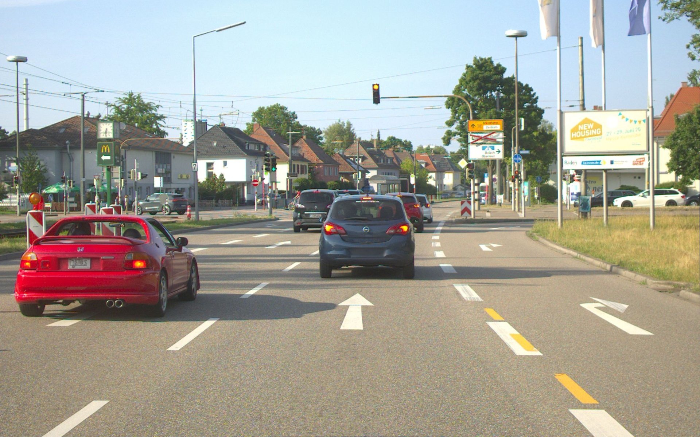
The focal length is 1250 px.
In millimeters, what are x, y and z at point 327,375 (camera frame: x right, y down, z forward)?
(-170, 1326, 10337)

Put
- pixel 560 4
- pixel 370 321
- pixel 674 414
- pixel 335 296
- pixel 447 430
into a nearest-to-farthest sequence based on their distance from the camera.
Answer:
pixel 447 430
pixel 674 414
pixel 370 321
pixel 335 296
pixel 560 4

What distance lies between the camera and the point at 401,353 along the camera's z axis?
11834 millimetres

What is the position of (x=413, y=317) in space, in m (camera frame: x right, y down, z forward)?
(0.81, 1.25, 15.16)

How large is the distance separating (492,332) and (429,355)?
92.9 inches

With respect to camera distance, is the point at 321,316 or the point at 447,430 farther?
the point at 321,316

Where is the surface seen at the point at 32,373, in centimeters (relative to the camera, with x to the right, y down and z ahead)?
(-258, 129, 1023)

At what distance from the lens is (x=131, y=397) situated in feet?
30.0

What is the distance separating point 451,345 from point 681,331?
3130mm

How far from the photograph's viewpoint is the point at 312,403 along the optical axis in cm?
896

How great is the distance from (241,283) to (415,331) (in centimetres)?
720

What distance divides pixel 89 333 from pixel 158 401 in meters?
4.37

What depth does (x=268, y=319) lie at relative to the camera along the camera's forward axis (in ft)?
48.7

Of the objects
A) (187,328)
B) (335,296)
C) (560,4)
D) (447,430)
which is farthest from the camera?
(560,4)

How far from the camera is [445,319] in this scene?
49.5 ft

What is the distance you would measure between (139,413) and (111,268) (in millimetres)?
5522

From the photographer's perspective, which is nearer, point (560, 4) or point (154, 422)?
point (154, 422)

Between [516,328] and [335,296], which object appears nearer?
[516,328]

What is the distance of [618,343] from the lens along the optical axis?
1281cm

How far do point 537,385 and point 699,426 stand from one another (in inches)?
73.7

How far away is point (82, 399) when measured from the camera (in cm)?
895

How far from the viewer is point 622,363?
37.0ft

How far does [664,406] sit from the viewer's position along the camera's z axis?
29.6 ft
